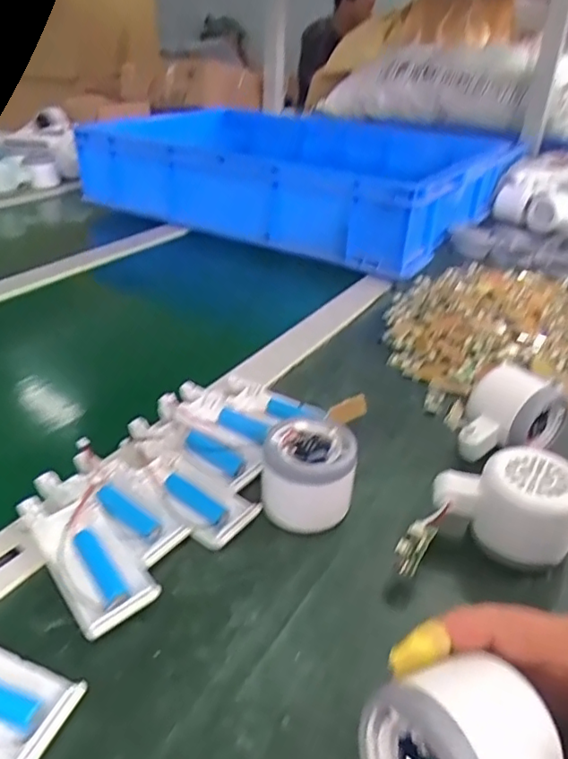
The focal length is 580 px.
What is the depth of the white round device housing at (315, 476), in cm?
37.8
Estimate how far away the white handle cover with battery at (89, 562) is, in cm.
34.2
